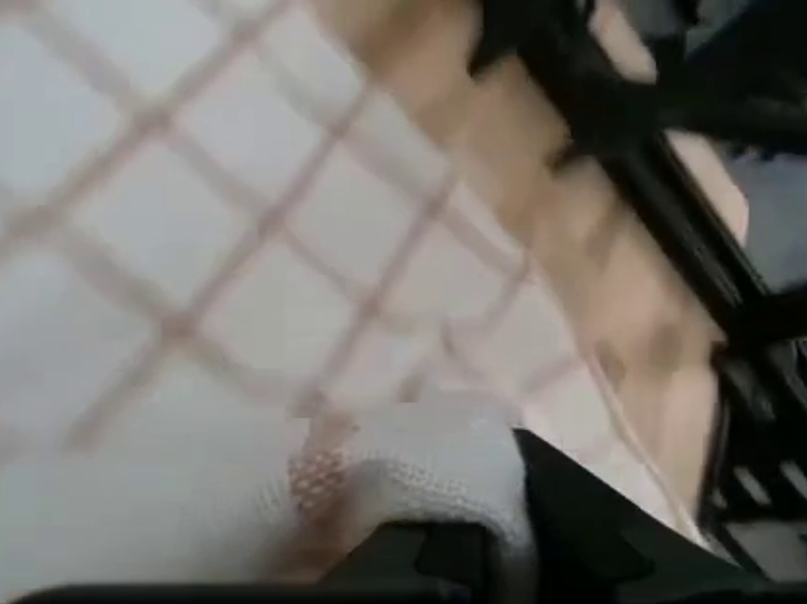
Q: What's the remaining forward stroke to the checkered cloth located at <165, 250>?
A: The forward distance from the fingertips along the approach axis to the checkered cloth located at <165, 250> is 12.7 centimetres.
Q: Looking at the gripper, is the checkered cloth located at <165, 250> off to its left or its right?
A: To reach the checkered cloth located at <165, 250>, the hand has to go left.
